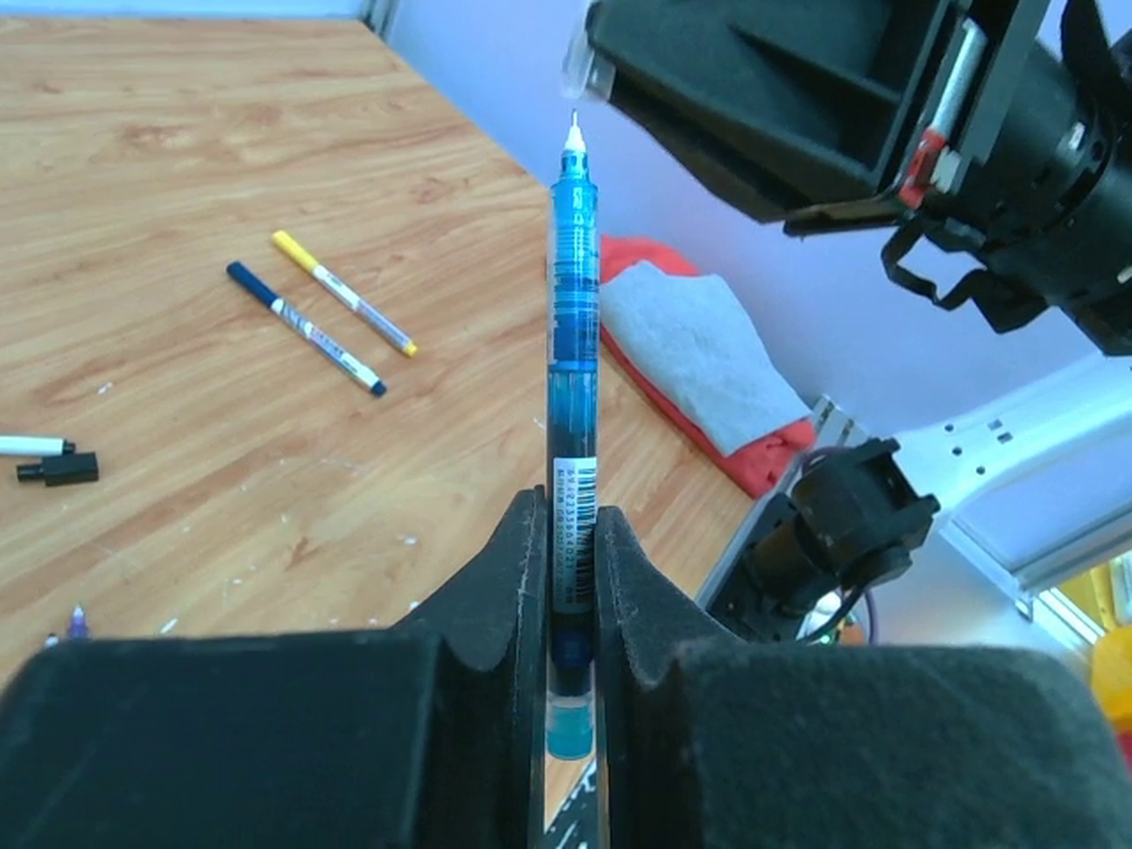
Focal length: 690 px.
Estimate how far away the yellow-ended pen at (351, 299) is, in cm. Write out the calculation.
Actual size ≈ 14.4 cm
Opposite edges: (274, 233), (415, 353)
Apparent size = √((415 - 274)² + (353 - 233)²) = 185 px
Depth = focal length × actual size / apparent size = 690 × 14.4 / 185 = 53.7 cm
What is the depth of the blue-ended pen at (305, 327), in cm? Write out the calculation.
Actual size ≈ 14.2 cm
Opposite edges: (230, 266), (385, 393)
Apparent size = √((385 - 230)² + (393 - 266)²) = 200 px
Depth = focal length × actual size / apparent size = 690 × 14.2 / 200 = 49.0 cm
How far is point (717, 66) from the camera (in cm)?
16.8
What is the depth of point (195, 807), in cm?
2.9
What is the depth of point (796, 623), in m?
0.528
